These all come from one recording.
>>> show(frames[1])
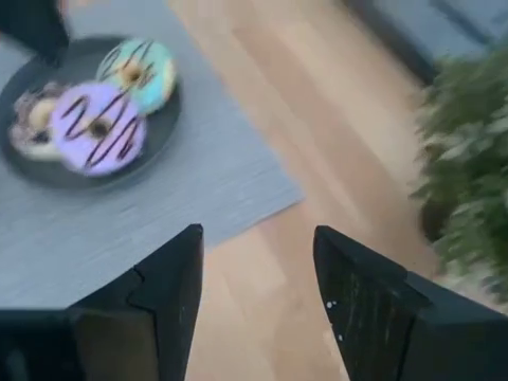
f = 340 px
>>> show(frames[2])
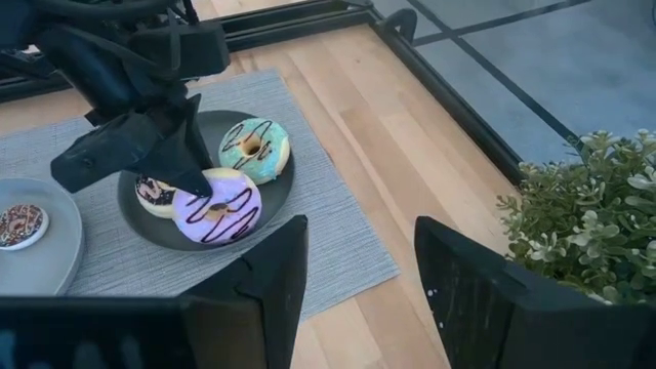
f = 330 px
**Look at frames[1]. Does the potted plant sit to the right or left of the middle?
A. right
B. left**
A

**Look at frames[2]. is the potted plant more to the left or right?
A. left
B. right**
B

